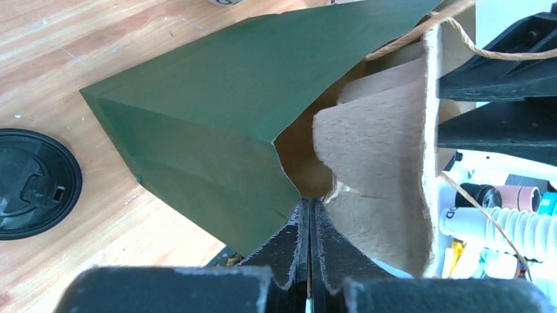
1. Does the end effector need a leftward or rightward shift to align with the round black lid near x=29, y=168? Answer in a sentence.
I'm going with left.
2. Given the gripper's current pointing direction, how far ahead of the fingertips is the green paper bag near x=204, y=113? Roughly is fine. Tell me briefly.
Around 0.05 m forward.
3. Left/right offset of the green paper bag near x=204, y=113 with respect to the end effector? Roughly is fine. Tell me briefly.
Best guess: 0.06 m left.
